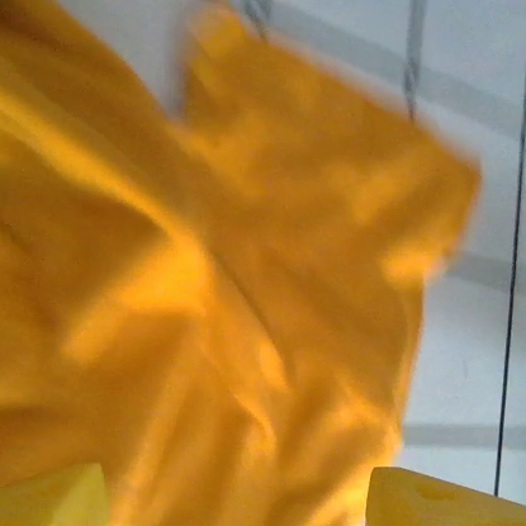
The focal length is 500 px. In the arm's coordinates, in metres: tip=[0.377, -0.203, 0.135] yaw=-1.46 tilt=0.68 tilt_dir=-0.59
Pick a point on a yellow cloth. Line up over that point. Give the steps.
Yellow cloth: at (75, 278)
Spot straight below the gripper: (101, 407)
Error right in the image: about -0.012 m
Error up in the image: about 0.049 m
Image right, in the arm's axes = (cos(yaw), sin(yaw)) = (cos(-1.46), sin(-1.46)) = (0.111, -0.994)
Image up, in the arm's axes = (-sin(yaw), cos(yaw)) = (0.994, 0.111)
Move = error right * image right + error up * image up = -0.012 * (0.111, -0.994) + 0.049 * (0.994, 0.111) = (0.047, 0.017) m
Target = tip + move = (0.377, -0.203) + (0.047, 0.017) = (0.424, -0.186) m
Length of the move = sqrt(0.047^2 + 0.017^2) = 0.050 m
Already lined up (within 0.02 m)? 0.050 >= 0.02, so no
